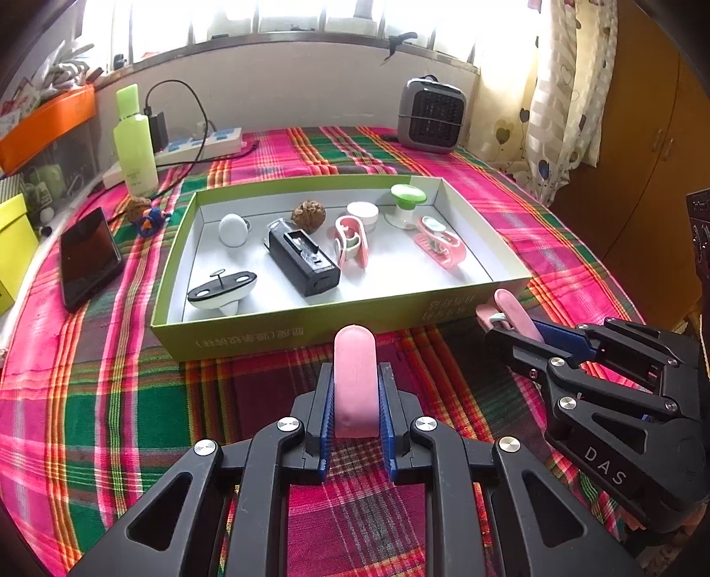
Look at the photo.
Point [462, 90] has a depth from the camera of 0.538 m.
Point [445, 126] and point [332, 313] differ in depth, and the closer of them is point [332, 313].
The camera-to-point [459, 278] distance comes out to 0.206 m.
